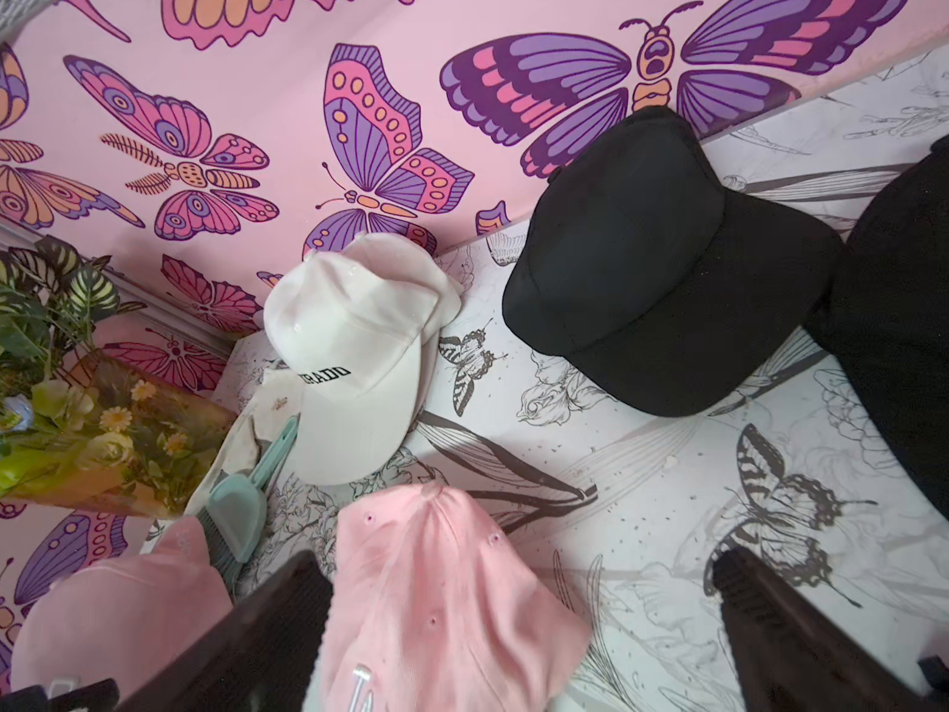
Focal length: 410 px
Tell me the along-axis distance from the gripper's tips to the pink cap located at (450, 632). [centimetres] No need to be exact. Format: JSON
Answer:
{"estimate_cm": 7}
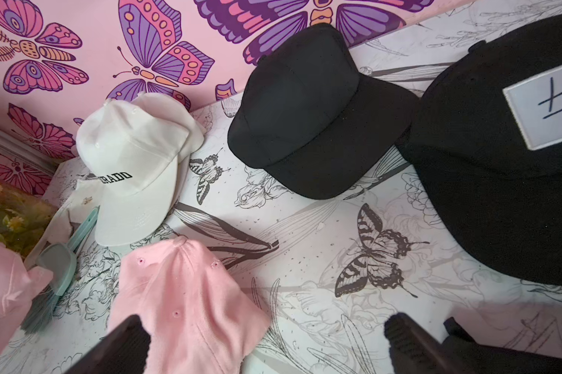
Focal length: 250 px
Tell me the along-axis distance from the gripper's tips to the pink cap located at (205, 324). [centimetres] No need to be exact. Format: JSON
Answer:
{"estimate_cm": 8}
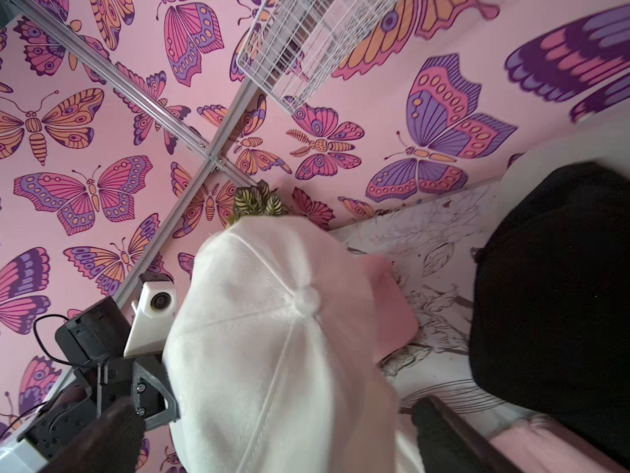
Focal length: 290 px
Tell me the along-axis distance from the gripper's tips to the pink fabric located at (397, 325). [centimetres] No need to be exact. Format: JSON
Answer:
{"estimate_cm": 28}
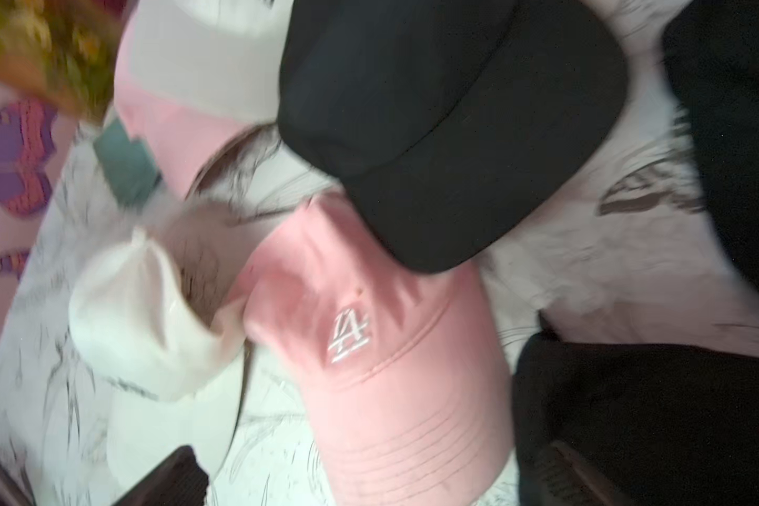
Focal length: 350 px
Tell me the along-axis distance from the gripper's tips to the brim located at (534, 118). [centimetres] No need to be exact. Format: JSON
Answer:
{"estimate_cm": 15}
